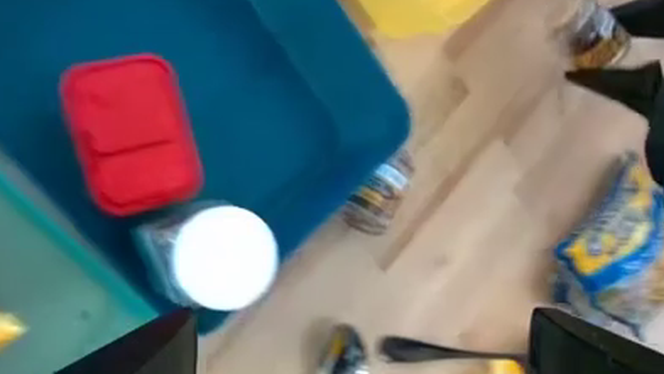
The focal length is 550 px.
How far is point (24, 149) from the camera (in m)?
0.293
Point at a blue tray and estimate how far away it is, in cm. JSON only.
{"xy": [7, 0], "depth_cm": 28.8}
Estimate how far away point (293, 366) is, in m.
0.370
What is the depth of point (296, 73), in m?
0.363
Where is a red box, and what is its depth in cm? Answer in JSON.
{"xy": [129, 124], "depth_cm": 23.7}
